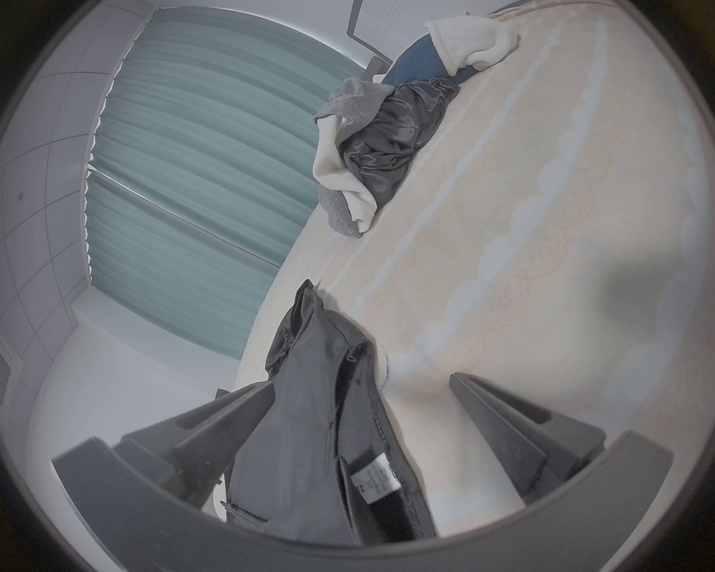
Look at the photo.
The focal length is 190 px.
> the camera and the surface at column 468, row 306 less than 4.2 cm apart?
no
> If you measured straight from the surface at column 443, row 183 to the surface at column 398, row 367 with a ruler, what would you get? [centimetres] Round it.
15 cm
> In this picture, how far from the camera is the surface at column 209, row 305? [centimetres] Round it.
173 cm
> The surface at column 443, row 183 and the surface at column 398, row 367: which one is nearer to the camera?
the surface at column 398, row 367
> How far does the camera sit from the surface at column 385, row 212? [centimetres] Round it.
22 cm
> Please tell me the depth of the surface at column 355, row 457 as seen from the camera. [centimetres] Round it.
9 cm
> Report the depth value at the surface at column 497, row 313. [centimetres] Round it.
7 cm
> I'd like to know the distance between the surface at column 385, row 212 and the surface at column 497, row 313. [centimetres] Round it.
18 cm
